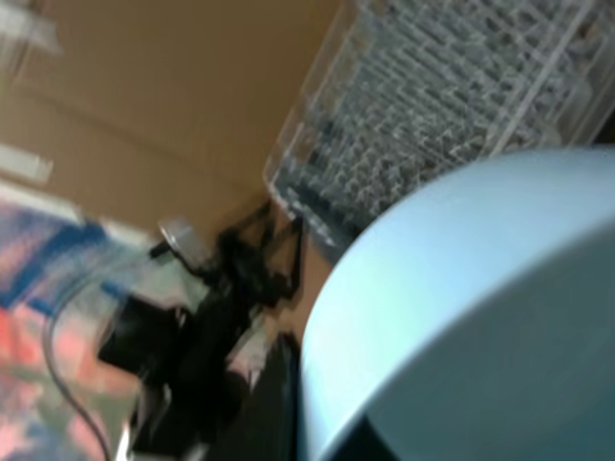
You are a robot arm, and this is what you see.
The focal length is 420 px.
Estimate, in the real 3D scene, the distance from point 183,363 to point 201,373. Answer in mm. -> 21 millimetres
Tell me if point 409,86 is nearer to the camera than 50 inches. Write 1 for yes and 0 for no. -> 1
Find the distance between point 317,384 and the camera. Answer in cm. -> 7.1 centimetres
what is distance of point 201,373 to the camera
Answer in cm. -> 41.5 centimetres
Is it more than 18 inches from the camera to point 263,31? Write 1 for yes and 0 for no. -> 1
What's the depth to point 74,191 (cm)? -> 85.8 centimetres
